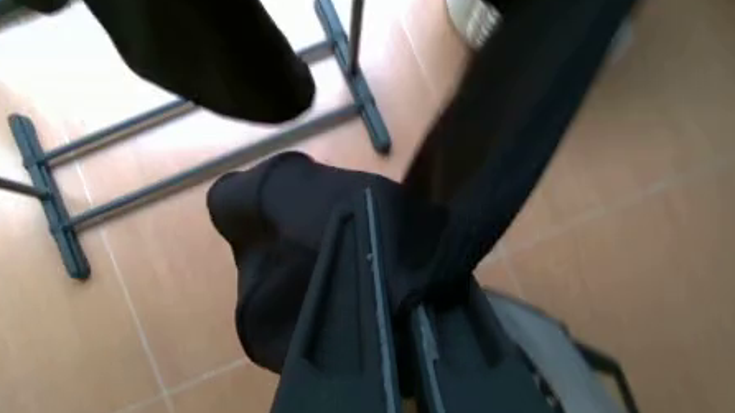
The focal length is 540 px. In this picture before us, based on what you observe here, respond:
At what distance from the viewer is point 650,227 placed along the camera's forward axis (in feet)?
4.308

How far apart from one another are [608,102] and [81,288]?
4.372 feet

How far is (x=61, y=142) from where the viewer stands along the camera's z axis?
1234mm

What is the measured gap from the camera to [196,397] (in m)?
1.184

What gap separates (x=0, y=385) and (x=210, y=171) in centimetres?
68.1

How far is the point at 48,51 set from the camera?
1.256m

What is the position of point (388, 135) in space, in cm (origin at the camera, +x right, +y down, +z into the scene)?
(4.6, -16.4, 125.3)

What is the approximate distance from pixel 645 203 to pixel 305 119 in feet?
2.764

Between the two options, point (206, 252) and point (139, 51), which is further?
point (206, 252)

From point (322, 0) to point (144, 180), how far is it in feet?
1.954

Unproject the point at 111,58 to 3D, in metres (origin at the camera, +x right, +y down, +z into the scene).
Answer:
(-0.613, -0.355, 1.262)

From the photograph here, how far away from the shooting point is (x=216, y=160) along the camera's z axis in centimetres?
123.9

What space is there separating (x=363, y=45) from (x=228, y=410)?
3.010ft

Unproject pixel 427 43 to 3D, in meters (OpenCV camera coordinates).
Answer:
(0.144, -0.395, 1.320)

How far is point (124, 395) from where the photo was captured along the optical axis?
46.09 inches

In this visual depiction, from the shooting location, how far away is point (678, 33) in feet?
4.528

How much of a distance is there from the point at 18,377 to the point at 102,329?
216 mm

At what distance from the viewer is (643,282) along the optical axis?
51.02 inches

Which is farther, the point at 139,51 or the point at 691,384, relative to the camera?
the point at 691,384

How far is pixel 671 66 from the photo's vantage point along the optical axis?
136.7cm
